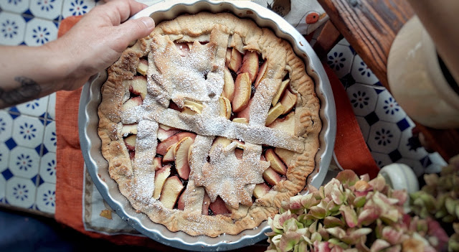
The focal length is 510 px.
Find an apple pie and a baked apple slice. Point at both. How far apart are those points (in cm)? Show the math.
Apple pie: at (210, 124), depth ≈ 61.4 cm
Baked apple slice: at (183, 157), depth ≈ 62.4 cm
Offset across the image ≈ 5.3 cm
Depth offset = 62.4 - 61.4 = 1.0 cm
Distance = √(offset across the image² + depth offset²) = √(5.3² + 1.0²) = 5.4 cm
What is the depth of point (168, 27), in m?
0.624
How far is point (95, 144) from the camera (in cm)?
62.4
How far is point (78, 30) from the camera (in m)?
0.565
